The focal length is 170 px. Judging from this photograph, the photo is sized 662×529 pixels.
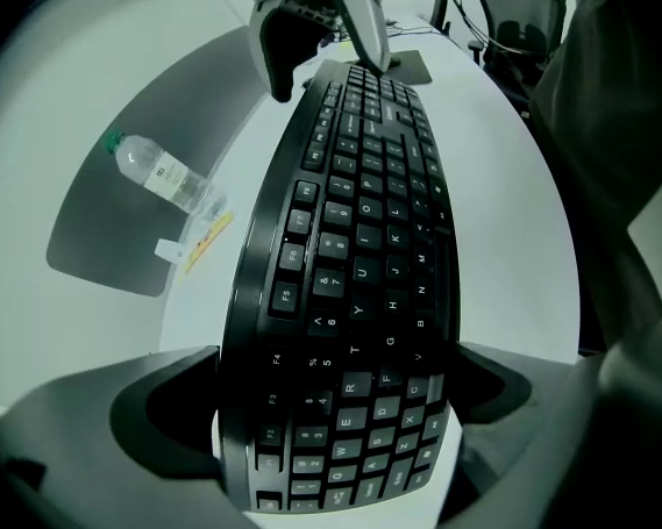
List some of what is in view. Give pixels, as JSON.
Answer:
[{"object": "black plastic keyboard", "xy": [363, 240]}]

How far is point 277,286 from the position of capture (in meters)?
0.10

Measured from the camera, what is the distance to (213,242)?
268mm

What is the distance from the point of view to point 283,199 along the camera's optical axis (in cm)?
10.4

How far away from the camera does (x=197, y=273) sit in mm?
266

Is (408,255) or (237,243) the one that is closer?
(408,255)

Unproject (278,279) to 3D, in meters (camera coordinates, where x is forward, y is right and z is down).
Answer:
(0.097, -0.030, 0.009)

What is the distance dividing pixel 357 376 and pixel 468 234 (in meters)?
0.14

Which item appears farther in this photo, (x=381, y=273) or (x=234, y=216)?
(x=234, y=216)

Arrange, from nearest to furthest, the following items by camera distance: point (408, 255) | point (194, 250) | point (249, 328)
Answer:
point (249, 328) → point (408, 255) → point (194, 250)

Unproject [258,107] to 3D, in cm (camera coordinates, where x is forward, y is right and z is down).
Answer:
(41.0, -22.9, -48.2)

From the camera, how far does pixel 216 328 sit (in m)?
0.21

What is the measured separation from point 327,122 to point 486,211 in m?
0.16

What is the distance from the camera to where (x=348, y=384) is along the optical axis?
0.09 m

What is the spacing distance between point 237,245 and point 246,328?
0.18m

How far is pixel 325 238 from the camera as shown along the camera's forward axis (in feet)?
0.34

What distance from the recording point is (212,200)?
264 mm

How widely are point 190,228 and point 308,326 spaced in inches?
14.95
